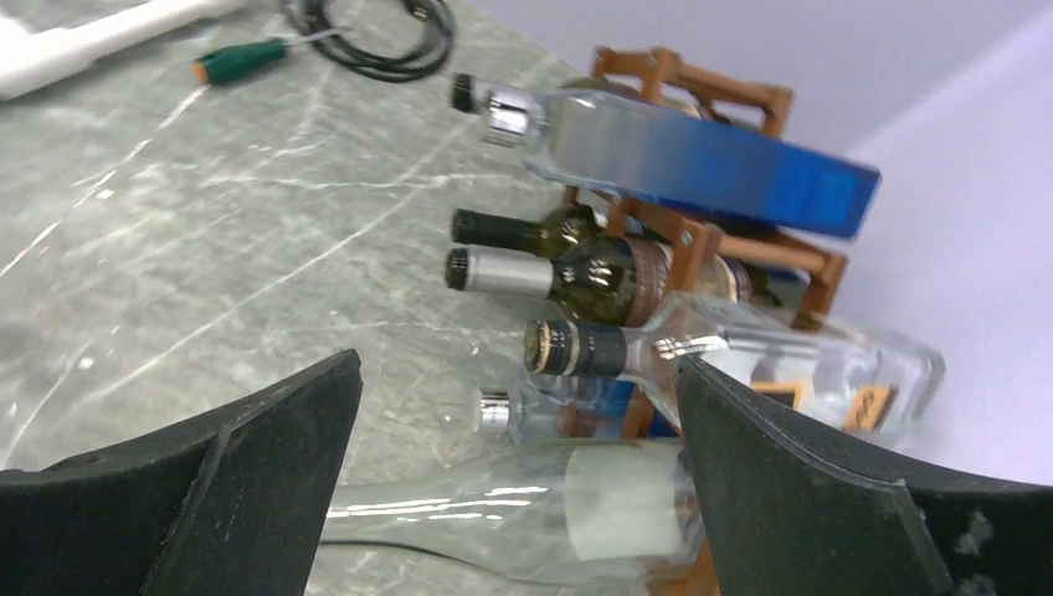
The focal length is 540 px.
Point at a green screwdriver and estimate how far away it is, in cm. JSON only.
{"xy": [231, 62], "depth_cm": 49.9}
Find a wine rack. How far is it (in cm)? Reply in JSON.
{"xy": [656, 67], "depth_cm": 40.1}
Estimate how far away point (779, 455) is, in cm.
8.4
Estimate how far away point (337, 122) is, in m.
0.540
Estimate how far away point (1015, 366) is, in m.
0.376
